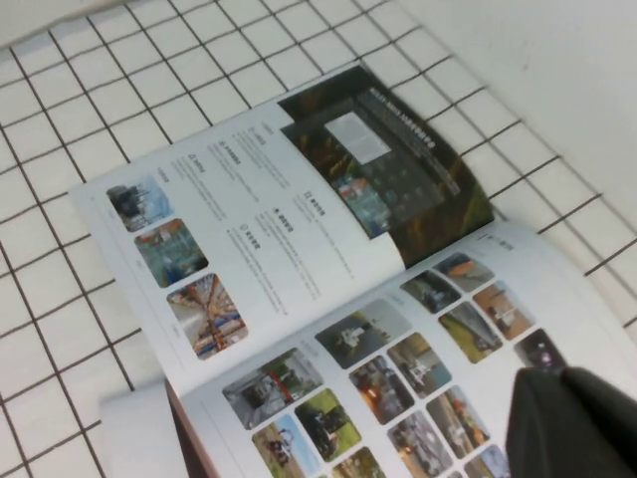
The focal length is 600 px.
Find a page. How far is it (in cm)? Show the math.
Pixel: (246, 229)
Edges: (125, 293), (431, 130)
Size in pixels = sqrt((431 - 125)^2 + (293 - 130)^2) = 347 px
Real size: about 29.7 cm
Depth = focal length * real size / size in pixels = 600 * 29.7 / 347 = 51.4 cm
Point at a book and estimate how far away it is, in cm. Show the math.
Pixel: (336, 304)
Edges: (174, 391), (508, 223)
Size in pixels = sqrt((508 - 174)^2 + (391 - 223)^2) = 374 px
Real size: about 29.8 cm
Depth = focal length * real size / size in pixels = 600 * 29.8 / 374 = 47.8 cm
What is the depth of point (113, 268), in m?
0.47
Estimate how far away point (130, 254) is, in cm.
47.7
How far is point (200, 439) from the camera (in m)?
0.39
